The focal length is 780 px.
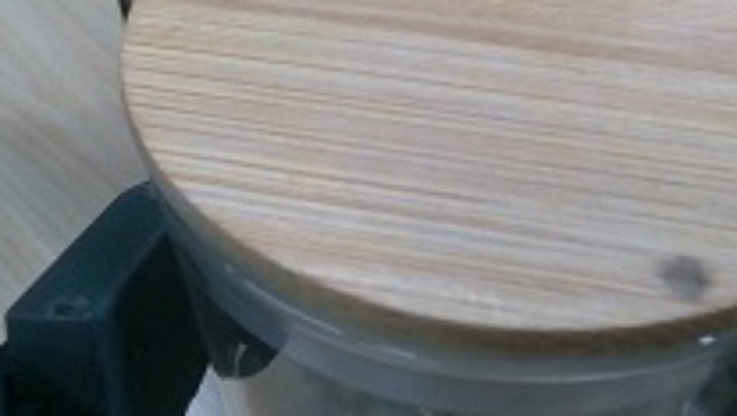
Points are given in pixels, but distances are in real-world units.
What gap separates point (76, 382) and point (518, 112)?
4.5 cm

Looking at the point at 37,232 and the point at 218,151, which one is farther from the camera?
the point at 37,232

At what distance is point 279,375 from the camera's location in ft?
0.212

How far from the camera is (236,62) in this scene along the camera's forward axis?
0.223 ft

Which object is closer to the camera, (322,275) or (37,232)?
(322,275)

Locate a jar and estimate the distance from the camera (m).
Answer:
(489,275), 0.053 m

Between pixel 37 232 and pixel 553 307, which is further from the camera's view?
pixel 37 232

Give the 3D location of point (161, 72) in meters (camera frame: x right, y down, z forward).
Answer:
(-0.018, -0.012, 0.067)

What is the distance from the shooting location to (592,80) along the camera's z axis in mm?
66

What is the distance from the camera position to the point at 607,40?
0.227 feet

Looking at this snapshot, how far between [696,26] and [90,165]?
0.313m

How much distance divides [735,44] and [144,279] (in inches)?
2.37

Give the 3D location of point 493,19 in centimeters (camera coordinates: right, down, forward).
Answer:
(1.2, -1.8, 7.1)

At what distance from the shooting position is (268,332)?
6.1 centimetres

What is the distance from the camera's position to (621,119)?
0.063 m

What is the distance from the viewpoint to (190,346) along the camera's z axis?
0.088 meters

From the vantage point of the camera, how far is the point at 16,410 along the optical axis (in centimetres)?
6.9
